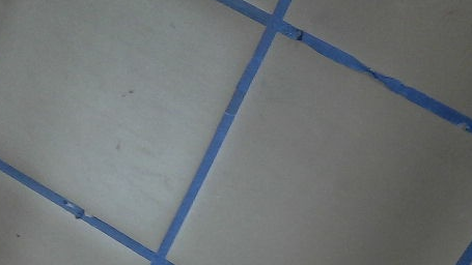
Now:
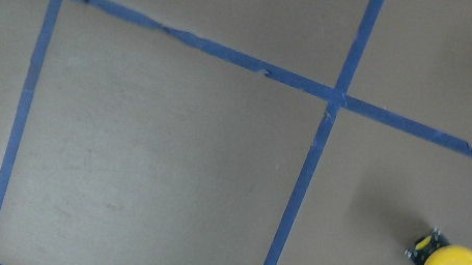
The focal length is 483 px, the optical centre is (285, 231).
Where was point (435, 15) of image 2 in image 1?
out of view
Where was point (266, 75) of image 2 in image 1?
[466, 128]
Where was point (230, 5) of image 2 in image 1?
[441, 59]
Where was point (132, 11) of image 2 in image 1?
[342, 53]
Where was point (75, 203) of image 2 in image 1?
[256, 222]
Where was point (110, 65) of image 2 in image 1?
[312, 100]
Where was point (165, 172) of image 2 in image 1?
[348, 206]
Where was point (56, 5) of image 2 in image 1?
[269, 38]
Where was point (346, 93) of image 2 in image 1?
out of view
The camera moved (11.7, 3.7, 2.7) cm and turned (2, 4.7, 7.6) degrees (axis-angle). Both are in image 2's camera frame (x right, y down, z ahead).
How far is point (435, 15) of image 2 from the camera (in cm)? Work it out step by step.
Match in image 1: out of view, so can't triangulate
Depth ≈ 35.5 cm
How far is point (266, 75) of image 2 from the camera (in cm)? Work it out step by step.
Match in image 1: (466, 128)
Lens distortion: small
Corrected for the turn = (466, 128) rotated by (-2, -4.7, -7.6) degrees = (408, 128)
Parallax in x = 408 - 266 = 142 px
Pixels from centre = 408 - 285 = 123 px
Depth = (focal length * move right - pixels from centre * move ahead) / parallax = (483 * 11.7 - 123 * 2.7) / 142 = (5651.1 - 332.1) / 142 = 5319 / 142 = 37.5 cm
